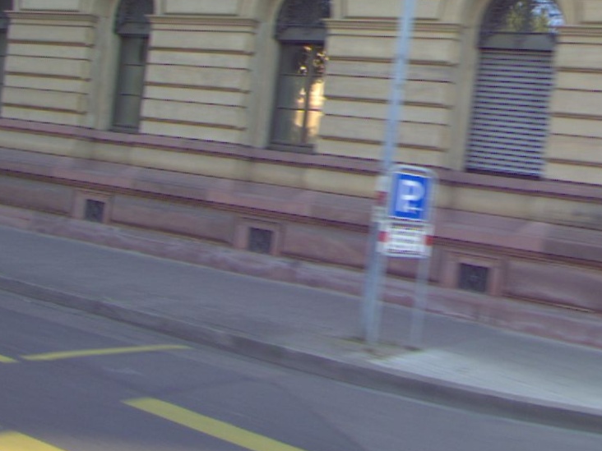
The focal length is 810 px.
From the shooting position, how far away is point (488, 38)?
1039cm

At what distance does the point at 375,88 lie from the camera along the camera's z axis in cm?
1100

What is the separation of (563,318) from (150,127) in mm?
7418

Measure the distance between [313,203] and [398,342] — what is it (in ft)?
11.9

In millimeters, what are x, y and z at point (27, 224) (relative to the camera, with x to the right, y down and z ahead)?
(-4410, -19, 14924)

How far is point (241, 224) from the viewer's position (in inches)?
483

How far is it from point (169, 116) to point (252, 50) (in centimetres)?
175

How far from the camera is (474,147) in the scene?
419 inches

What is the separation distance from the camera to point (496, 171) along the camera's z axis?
1036 centimetres

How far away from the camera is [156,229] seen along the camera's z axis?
13295 mm

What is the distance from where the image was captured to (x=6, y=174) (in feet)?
50.9

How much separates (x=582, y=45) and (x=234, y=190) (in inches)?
216

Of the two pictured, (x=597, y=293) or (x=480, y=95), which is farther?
(x=480, y=95)

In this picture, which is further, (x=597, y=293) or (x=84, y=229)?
(x=84, y=229)

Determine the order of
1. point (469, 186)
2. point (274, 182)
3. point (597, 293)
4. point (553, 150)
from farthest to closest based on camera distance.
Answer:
point (274, 182) > point (469, 186) > point (553, 150) > point (597, 293)

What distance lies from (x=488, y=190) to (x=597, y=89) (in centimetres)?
195

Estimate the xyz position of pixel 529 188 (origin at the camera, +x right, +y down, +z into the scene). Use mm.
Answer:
(2860, -453, 9908)

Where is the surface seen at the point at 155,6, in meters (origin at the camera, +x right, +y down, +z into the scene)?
(-2.32, -3.51, 14.30)

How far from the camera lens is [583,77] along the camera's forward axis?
924cm

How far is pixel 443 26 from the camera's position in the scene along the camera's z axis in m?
10.4

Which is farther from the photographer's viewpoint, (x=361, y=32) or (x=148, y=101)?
(x=148, y=101)

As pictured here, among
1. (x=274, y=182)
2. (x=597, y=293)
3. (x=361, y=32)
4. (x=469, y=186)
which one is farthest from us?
(x=274, y=182)

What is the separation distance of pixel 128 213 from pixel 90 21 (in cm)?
333
